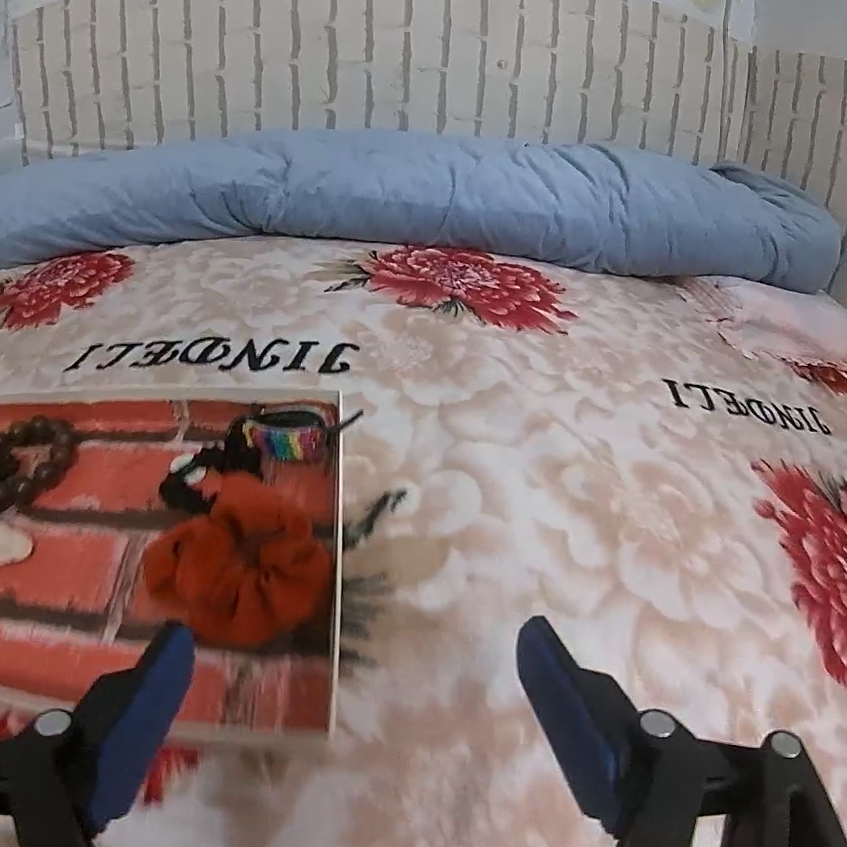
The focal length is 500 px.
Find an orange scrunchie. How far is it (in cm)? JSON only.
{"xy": [245, 570], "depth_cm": 24.0}
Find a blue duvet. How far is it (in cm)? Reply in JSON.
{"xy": [600, 209], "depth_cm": 60.1}
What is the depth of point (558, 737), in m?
0.084
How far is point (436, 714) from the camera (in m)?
0.217
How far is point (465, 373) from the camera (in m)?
0.409
